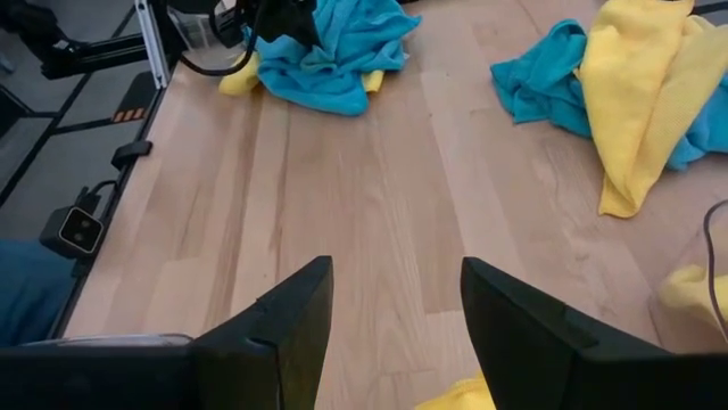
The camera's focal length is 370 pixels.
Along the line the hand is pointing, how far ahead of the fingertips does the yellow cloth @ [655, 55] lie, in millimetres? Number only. 298
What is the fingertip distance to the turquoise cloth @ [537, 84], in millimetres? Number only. 390
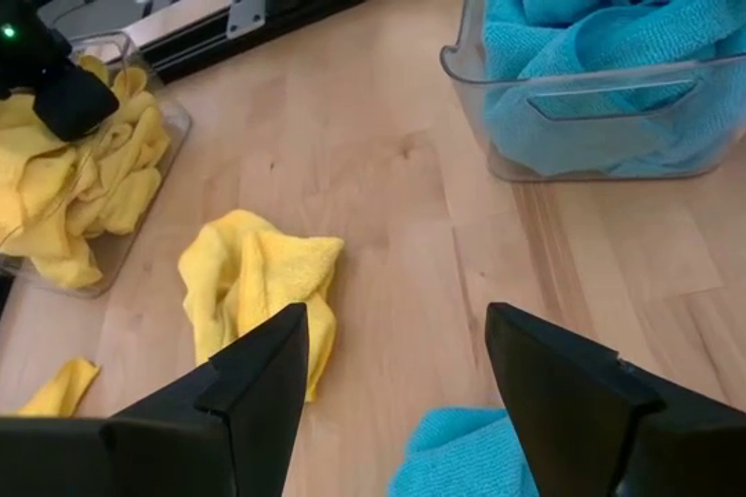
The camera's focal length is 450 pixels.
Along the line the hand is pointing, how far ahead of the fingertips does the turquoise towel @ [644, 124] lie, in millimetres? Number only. 145
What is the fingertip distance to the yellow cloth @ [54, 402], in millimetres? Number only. 381
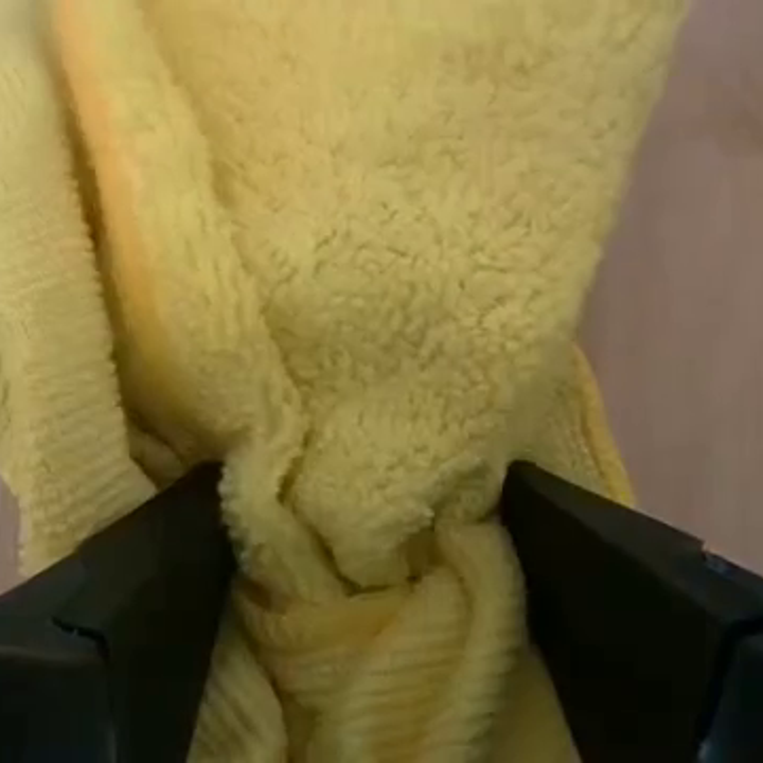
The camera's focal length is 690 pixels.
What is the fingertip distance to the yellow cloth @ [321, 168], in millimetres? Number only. 52
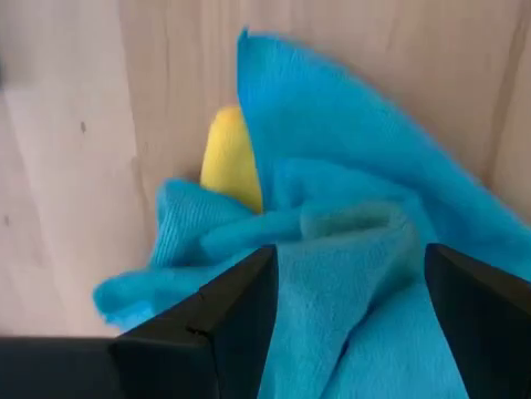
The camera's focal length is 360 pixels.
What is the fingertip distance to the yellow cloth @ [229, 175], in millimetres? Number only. 96
